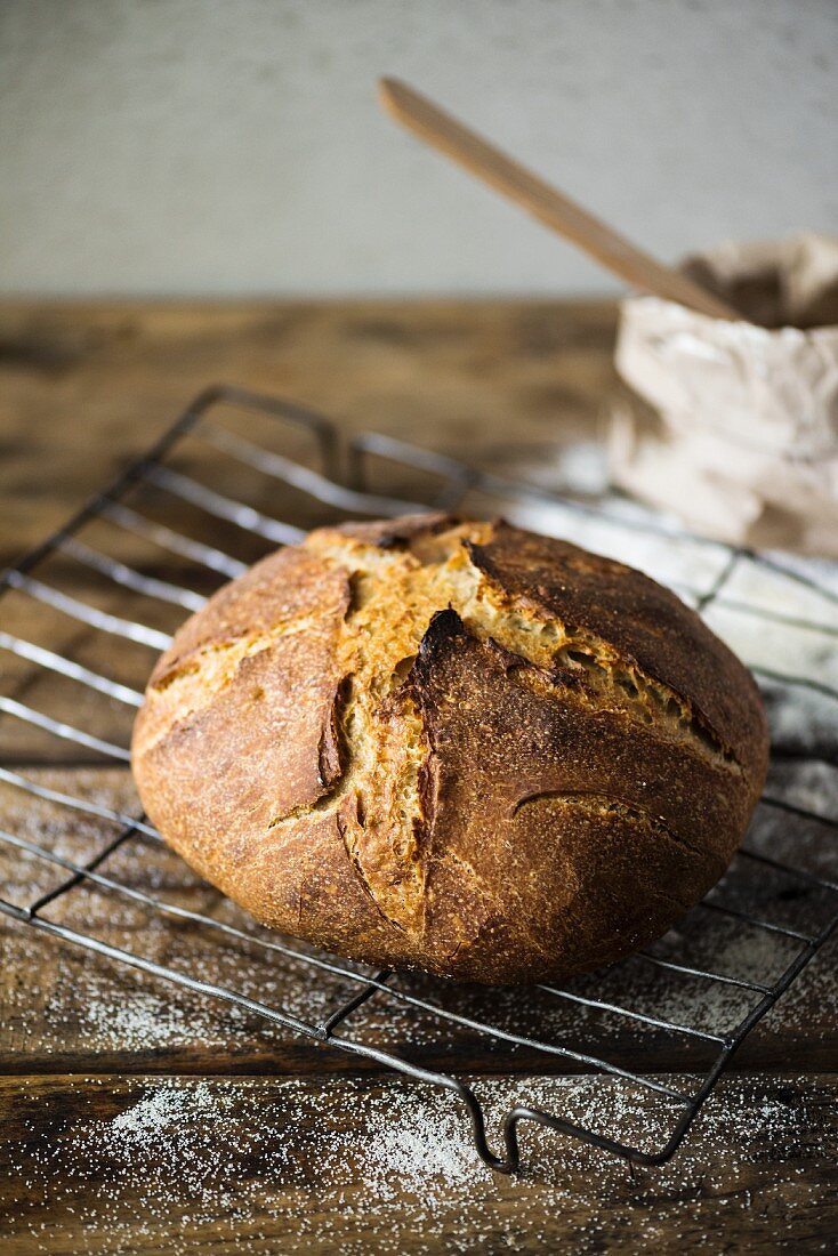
### Can you estimate how wide the round loaf of bread actually is?
~0.22 meters

### I'm wondering whether the wooden spoon handle is less wide than 0.03 meters. (yes/no)
Yes

### I'm trying to figure out if the round loaf of bread or the wooden spoon handle is closer to the camera. Which?
The round loaf of bread

